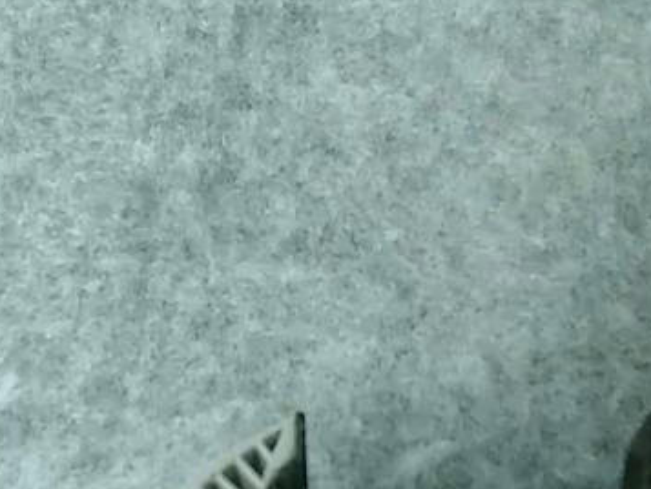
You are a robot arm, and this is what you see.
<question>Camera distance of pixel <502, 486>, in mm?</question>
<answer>Roughly 133 millimeters.</answer>
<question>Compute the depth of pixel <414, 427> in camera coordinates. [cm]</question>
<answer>Roughly 13.7 centimeters.</answer>
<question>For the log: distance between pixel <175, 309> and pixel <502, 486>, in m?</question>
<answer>Roughly 0.064 meters.</answer>
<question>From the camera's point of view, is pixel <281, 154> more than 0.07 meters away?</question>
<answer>Yes.</answer>
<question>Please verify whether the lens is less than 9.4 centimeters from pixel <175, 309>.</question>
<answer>No.</answer>
